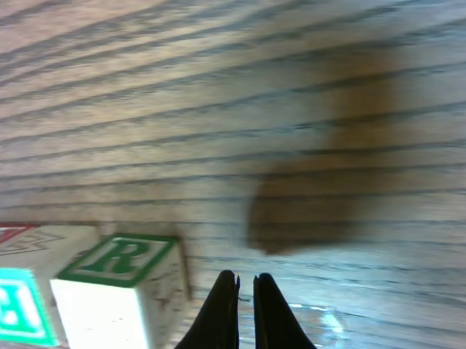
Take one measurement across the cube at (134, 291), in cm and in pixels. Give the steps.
Physical span ≈ 4.3 cm
Edges: (53, 291), (186, 291)
Apparent span = 186 − 53 = 133 px
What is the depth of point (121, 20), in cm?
9.6
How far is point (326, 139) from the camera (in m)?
0.092
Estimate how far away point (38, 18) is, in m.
0.103
